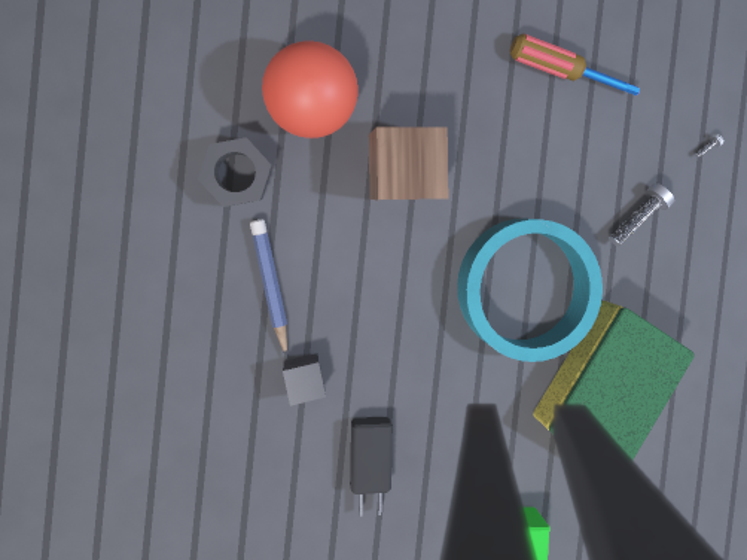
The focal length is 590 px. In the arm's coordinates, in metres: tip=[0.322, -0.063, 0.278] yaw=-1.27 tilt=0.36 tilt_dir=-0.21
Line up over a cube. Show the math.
Cube: at (408, 163)
Where the gripper would land: (359, 254)
Offset right in the image ≈ 0.025 m
Offset up in the image ≈ 0.058 m
Image right, in the arm's axes = (cos(yaw), sin(yaw)) = (cos(-1.27), sin(-1.27)) = (0.296, -0.955)
Image up, in the arm's axes = (-sin(yaw), cos(yaw)) = (0.955, 0.296)
Move = offset right · image right + offset up · image up = 0.025 · (0.296, -0.955) + 0.058 · (0.955, 0.296) = (0.063, -0.007) m
New position = tip + move = (0.322, -0.063) + (0.063, -0.007) = (0.385, -0.070) m
Distance to move = √(0.063² + (-0.007)²) = 0.063 m
Lined up before the move (within 0.02 m)? 0.063 ≥ 0.02, so no
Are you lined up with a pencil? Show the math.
Pencil: at (270, 280)
Where the gripper would land: (359, 254)
Offset right in the image ≈ -0.057 m
Offset up in the image ≈ -0.015 m
Image right, in the arm's axes = (cos(yaw), sin(yaw)) = (cos(-1.27), sin(-1.27)) = (0.296, -0.955)
Image up, in the arm's axes = (-sin(yaw), cos(yaw)) = (0.955, 0.296)
Move = offset right · image right + offset up · image up = -0.057 · (0.296, -0.955) + (-0.015) · (0.955, 0.296) = (-0.031, 0.050) m
New position = tip + move = (0.322, -0.063) + (-0.031, 0.050) = (0.291, -0.013) m
Distance to move = √((-0.031)² + 0.050²) = 0.059 m
Lined up (within 0.02 m)? 0.059 ≥ 0.02, so no
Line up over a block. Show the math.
Block: at (304, 379)
Where the gripper would land: (359, 254)
Offset right in the image ≈ -0.037 m
Offset up in the image ≈ -0.074 m
Image right, in the arm's axes = (cos(yaw), sin(yaw)) = (cos(-1.27), sin(-1.27)) = (0.296, -0.955)
Image up, in the arm's axes = (-sin(yaw), cos(yaw)) = (0.955, 0.296)
Move = offset right · image right + offset up · image up = -0.037 · (0.296, -0.955) + (-0.074) · (0.955, 0.296) = (-0.082, 0.013) m
New position = tip + move = (0.322, -0.063) + (-0.082, 0.013) = (0.240, -0.050) m
Distance to move = √((-0.082)² + 0.013²) = 0.083 m
Lined up before the move (within 0.02 m)? 0.083 ≥ 0.02, so no
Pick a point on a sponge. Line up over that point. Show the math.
Sponge: at (619, 376)
Where the gripper would land: (359, 254)
Offset right in the image ≈ 0.169 m
Offset up in the image ≈ -0.080 m
Image right, in the arm's axes = (cos(yaw), sin(yaw)) = (cos(-1.27), sin(-1.27)) = (0.296, -0.955)
Image up, in the arm's axes = (-sin(yaw), cos(yaw)) = (0.955, 0.296)
Move = offset right · image right + offset up · image up = 0.169 · (0.296, -0.955) + (-0.080) · (0.955, 0.296) = (-0.026, -0.185) m
New position = tip + move = (0.322, -0.063) + (-0.026, -0.185) = (0.296, -0.248) m
Distance to move = √((-0.026)² + (-0.185)²) = 0.187 m
Lined up before the move (within 0.02 m)? 0.187 ≥ 0.02, so no
